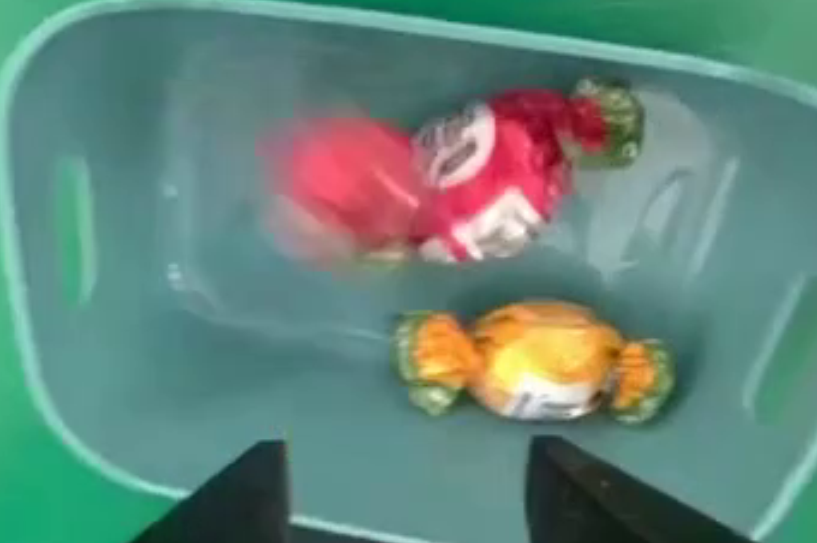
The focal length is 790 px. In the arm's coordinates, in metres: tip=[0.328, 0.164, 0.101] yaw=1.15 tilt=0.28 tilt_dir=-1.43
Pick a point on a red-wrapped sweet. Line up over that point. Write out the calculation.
Red-wrapped sweet: pixel (457, 162)
Going straight down, the gripper lands at: (460, 272)
Gap right in the image ~ -0.003 m
Gap up in the image ~ 0.025 m
Image right, in the arm's axes = (cos(yaw), sin(yaw)) = (cos(1.15), sin(1.15)) = (0.408, 0.913)
Image up, in the arm's axes = (-sin(yaw), cos(yaw)) = (-0.913, 0.408)
Move = gap right * image right + gap up * image up = -0.003 * (0.408, 0.913) + 0.025 * (-0.913, 0.408) = (-0.024, 0.007) m
Goal = tip + move = (0.328, 0.164) + (-0.024, 0.007) = (0.304, 0.171) m
Distance to move = sqrt((-0.024)**2 + 0.007**2) = 0.025 m
Lined up before moving (within 0.02 m)? 0.025 >= 0.02, so no
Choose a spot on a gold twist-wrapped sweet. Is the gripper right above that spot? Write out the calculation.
Gold twist-wrapped sweet: pixel (534, 359)
Going straight down, the gripper lands at: (460, 272)
Gap right in the image ~ 0.018 m
Gap up in the image ~ -0.019 m
Image right, in the arm's axes = (cos(yaw), sin(yaw)) = (cos(1.15), sin(1.15)) = (0.408, 0.913)
Image up, in the arm's axes = (-sin(yaw), cos(yaw)) = (-0.913, 0.408)
Move = gap right * image right + gap up * image up = 0.018 * (0.408, 0.913) + (-0.019) * (-0.913, 0.408) = (0.025, 0.009) m
Goal = tip + move = (0.328, 0.164) + (0.025, 0.009) = (0.353, 0.173) m
Distance to move = sqrt(0.025**2 + 0.009**2) = 0.027 m
Lined up (within 0.02 m)? 0.027 >= 0.02, so no
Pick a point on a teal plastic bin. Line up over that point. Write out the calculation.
Teal plastic bin: pixel (140, 94)
Going straight down, the gripper lands at: (460, 272)
Gap right in the image ~ -0.073 m
Gap up in the image ~ 0.036 m
Image right, in the arm's axes = (cos(yaw), sin(yaw)) = (cos(1.15), sin(1.15)) = (0.408, 0.913)
Image up, in the arm's axes = (-sin(yaw), cos(yaw)) = (-0.913, 0.408)
Move = gap right * image right + gap up * image up = -0.073 * (0.408, 0.913) + 0.036 * (-0.913, 0.408) = (-0.063, -0.052) m
Goal = tip + move = (0.328, 0.164) + (-0.063, -0.052) = (0.265, 0.112) m
Distance to move = sqrt((-0.063)**2 + (-0.052)**2) = 0.082 m
Lined up before moving (within 0.02 m)? 0.082 >= 0.02, so no
